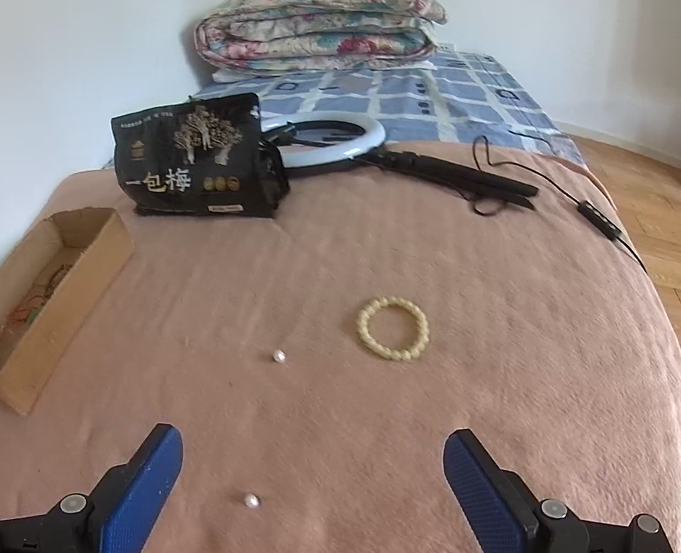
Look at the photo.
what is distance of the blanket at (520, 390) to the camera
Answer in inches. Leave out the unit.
10.1

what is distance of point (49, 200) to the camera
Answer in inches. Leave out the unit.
23.0

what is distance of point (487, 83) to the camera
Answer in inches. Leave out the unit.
36.1

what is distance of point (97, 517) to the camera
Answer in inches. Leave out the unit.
2.1

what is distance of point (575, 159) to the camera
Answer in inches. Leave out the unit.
22.0

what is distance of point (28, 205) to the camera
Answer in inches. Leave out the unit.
21.1

